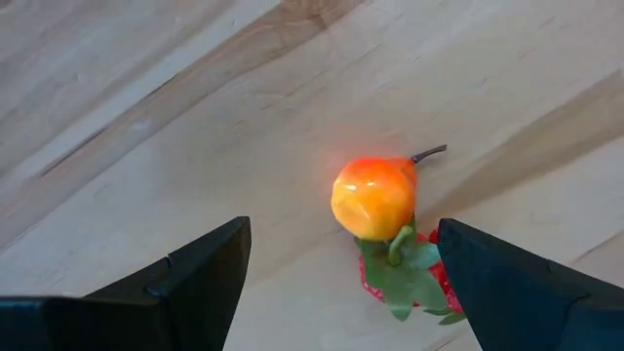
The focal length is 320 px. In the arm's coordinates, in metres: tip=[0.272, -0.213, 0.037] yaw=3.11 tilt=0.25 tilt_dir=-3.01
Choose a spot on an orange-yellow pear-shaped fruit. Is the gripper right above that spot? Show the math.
Orange-yellow pear-shaped fruit: at (373, 194)
Where the gripper would land: (337, 225)
Offset right in the image ≈ 0.011 m
Offset up in the image ≈ 0.013 m
Image right, in the arm's axes = (cos(yaw), sin(yaw)) = (cos(3.11), sin(3.11)) = (-1.000, 0.032)
Image up, in the arm's axes = (-sin(yaw), cos(yaw)) = (-0.032, -1.000)
Move = offset right × image right + offset up × image up = 0.011 × (-1.000, 0.032) + 0.013 × (-0.032, -1.000) = (-0.011, -0.013) m
Target = tip + move = (0.272, -0.213) + (-0.011, -0.013) = (0.261, -0.226) m
Length of the move = √((-0.011)² + (-0.013)²) = 0.017 m
Lined up (within 0.02 m)? 0.017 < 0.02, so yes
